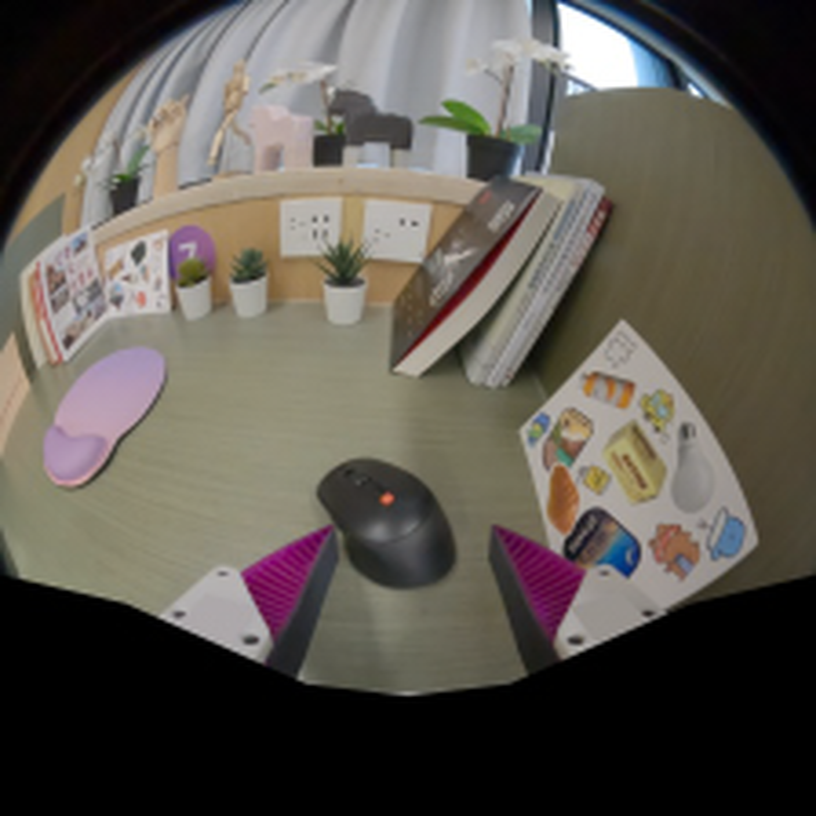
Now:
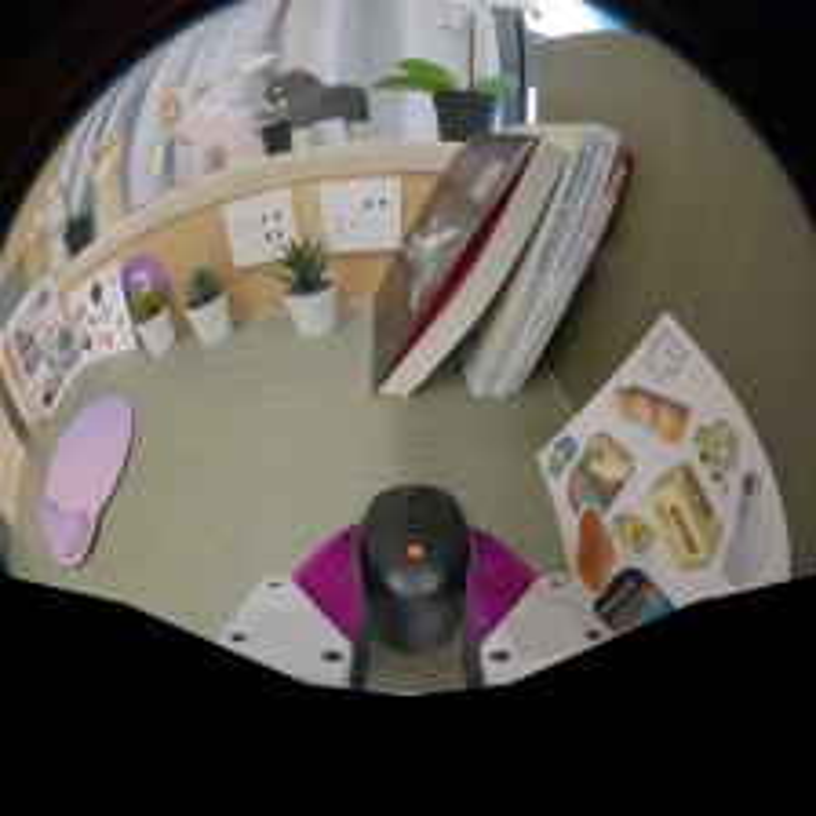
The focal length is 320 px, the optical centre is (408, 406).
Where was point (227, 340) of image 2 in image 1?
[262, 317]
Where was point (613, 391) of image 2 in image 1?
[580, 377]
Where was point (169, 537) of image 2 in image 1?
[195, 460]
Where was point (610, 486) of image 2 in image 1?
[575, 446]
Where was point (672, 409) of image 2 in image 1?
[622, 385]
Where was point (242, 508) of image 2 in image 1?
[272, 440]
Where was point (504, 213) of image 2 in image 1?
[509, 241]
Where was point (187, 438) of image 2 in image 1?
[223, 386]
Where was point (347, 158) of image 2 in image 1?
[392, 181]
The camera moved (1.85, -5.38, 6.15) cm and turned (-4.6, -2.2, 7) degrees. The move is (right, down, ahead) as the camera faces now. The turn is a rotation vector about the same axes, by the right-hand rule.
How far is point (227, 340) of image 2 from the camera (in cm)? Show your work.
In image 1: (262, 317)
Lens distortion: too large to triangulate
Depth: about 35.6 cm
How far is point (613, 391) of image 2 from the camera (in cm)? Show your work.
In image 1: (580, 377)
Lens distortion: too large to triangulate
Depth: about 17.8 cm
